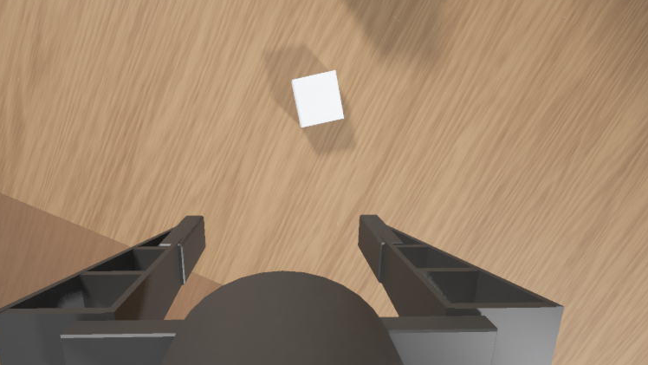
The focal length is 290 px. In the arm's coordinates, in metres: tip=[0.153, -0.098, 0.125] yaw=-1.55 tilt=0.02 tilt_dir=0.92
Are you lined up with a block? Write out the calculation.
Block: at (317, 99)
Spot straight below the gripper: (283, 174)
Error right in the image ≈ 0.033 m
Error up in the image ≈ 0.079 m
Image right, in the arm's axes = (cos(yaw), sin(yaw)) = (cos(-1.55), sin(-1.55)) = (0.021, -1.000)
Image up, in the arm's axes = (-sin(yaw), cos(yaw)) = (1.000, 0.021)
Move = error right × image right + error up × image up = 0.033 × (0.021, -1.000) + 0.079 × (1.000, 0.021) = (0.080, -0.031) m
Target = tip + move = (0.153, -0.098) + (0.080, -0.031) = (0.233, -0.129) m
Distance to move = √(0.080² + (-0.031)²) = 0.086 m
Lined up (within 0.02 m)? 0.086 ≥ 0.02, so no
